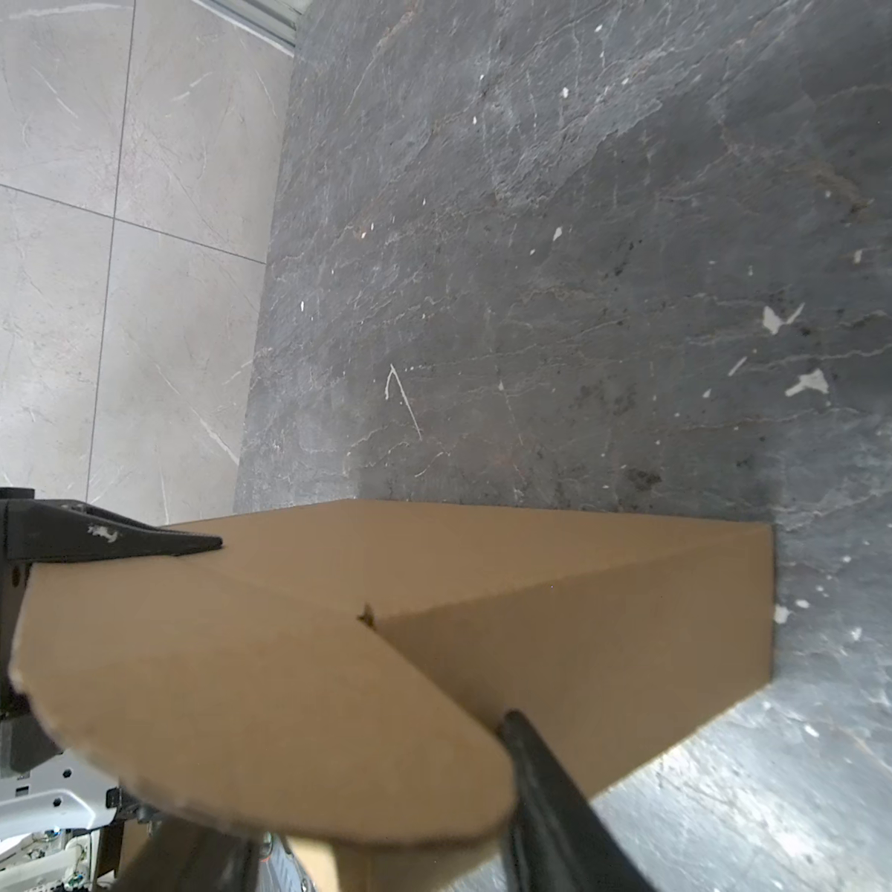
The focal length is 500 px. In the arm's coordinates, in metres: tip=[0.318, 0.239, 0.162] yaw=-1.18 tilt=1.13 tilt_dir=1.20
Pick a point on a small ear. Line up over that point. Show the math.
Small ear: pixel (230, 695)
Spot straight below the gripper: (742, 658)
Gap right in the image: about 0.005 m (measured in the arm's xy plane; from this camera angle, the point appears left of the landing spot)
Gap up in the image: about 0.011 m (measured in the arm's xy plane; from this camera angle, the point appears below the landing spot)
Image right, in the arm's axes = (cos(yaw), sin(yaw)) = (cos(-1.18), sin(-1.18)) = (0.381, -0.925)
Image up, in the arm's axes = (-sin(yaw), cos(yaw)) = (0.925, 0.381)
Move = gap right * image right + gap up * image up = 0.005 * (0.381, -0.925) + 0.011 * (0.925, 0.381) = (0.012, 0.000) m
New position = tip + move = (0.318, 0.239) + (0.012, 0.000) = (0.330, 0.239) m
Distance to move = sqrt(0.012^2 + 0.000^2) = 0.012 m
Lined up already (within 0.02 m)? 0.012 < 0.02, so yes
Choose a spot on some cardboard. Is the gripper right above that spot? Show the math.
Cardboard: pixel (419, 624)
Spot straight below the gripper: (742, 658)
Gap right in the image: about 0.008 m (measured in the arm's xy plane; from this camera angle, the point appears left of the landing spot)
Gap up in the image: about 0.018 m
Image right, in the arm's axes = (cos(yaw), sin(yaw)) = (cos(-1.18), sin(-1.18)) = (0.381, -0.925)
Image up, in the arm's axes = (-sin(yaw), cos(yaw)) = (0.925, 0.381)
Move = gap right * image right + gap up * image up = 0.008 * (0.381, -0.925) + 0.018 * (0.925, 0.381) = (0.020, -0.001) m
New position = tip + move = (0.318, 0.239) + (0.020, -0.001) = (0.338, 0.238) m
Distance to move = sqrt(0.020^2 + (-0.001)^2) = 0.02002 m
Lined up (within 0.02 m)? 0.02002 >= 0.02, so no
